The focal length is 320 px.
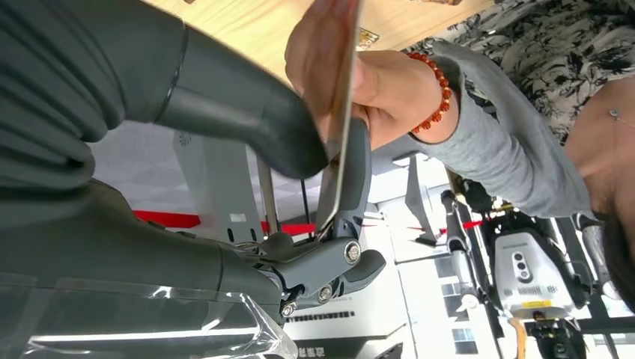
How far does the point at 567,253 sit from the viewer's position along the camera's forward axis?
5.004 feet

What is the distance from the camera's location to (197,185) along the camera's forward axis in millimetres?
1166

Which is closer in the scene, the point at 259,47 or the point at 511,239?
the point at 259,47

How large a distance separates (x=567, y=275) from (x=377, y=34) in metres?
1.553

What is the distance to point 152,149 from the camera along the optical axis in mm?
2554

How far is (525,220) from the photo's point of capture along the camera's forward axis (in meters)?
1.669

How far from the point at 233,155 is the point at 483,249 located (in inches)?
56.52

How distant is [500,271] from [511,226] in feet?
0.849

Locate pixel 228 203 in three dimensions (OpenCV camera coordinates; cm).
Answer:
(-31.1, 6.9, 114.3)

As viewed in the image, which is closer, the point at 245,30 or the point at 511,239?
the point at 245,30

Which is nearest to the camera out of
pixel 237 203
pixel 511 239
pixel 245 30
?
pixel 245 30

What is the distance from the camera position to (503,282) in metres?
1.569

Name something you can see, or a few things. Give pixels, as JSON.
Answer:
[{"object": "red bead bracelet", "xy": [445, 93]}, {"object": "thin card", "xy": [340, 112]}]

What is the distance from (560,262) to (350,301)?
166.53 inches

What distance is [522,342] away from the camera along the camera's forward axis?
1.516 metres

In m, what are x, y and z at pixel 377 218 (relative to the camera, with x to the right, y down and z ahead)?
(1.208, 0.682, 6.384)

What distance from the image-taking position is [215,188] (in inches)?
44.43

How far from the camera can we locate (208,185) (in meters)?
1.120
